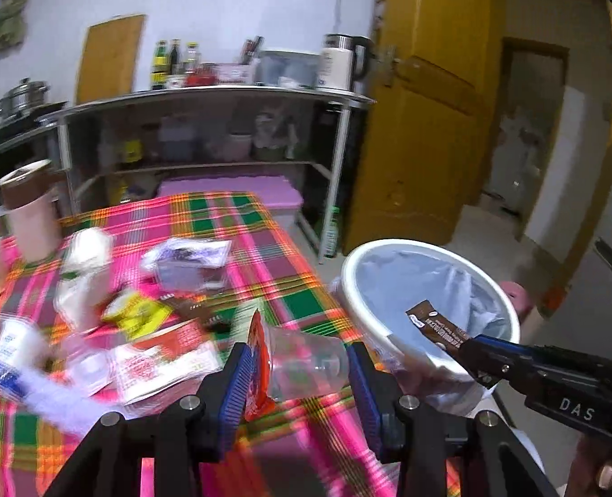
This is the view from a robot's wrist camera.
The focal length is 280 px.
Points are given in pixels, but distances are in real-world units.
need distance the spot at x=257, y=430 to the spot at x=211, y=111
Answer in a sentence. In the real scene, the spot at x=257, y=430 and the spot at x=211, y=111 are separated by 129.5 centimetres, point to point.
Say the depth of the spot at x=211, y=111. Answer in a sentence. The spot at x=211, y=111 is at a depth of 112.1 centimetres.
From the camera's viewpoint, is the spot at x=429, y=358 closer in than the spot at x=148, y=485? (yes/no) No
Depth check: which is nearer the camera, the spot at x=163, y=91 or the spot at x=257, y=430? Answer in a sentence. Between the spot at x=163, y=91 and the spot at x=257, y=430, the lens is nearest to the spot at x=257, y=430.
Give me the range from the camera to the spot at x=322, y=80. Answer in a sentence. Looking through the camera, the spot at x=322, y=80 is about 85.0 centimetres away.
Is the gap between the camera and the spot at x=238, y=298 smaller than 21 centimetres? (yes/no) No
